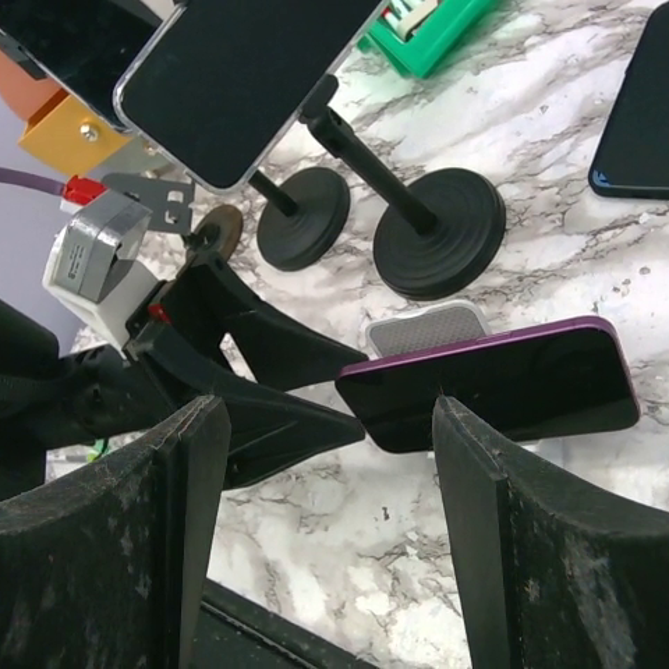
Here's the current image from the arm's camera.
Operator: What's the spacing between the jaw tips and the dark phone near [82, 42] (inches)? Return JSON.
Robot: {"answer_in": 11.7}
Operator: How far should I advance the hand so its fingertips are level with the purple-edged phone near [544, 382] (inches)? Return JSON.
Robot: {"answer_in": 2.7}
